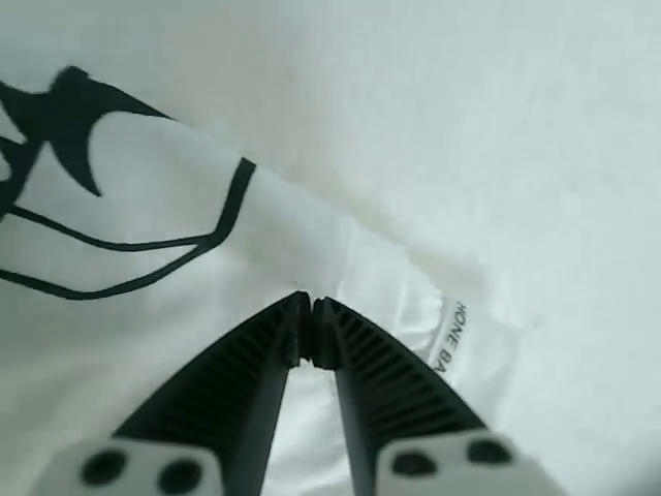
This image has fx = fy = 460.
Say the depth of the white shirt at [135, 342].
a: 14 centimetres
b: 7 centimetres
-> a
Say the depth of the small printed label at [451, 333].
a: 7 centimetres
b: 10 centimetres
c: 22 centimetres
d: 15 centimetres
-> d
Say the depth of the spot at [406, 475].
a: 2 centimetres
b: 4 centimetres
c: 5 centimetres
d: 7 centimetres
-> d
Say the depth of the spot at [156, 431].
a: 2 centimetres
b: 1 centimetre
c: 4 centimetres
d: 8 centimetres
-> d
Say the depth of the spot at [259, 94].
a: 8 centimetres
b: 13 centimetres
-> b
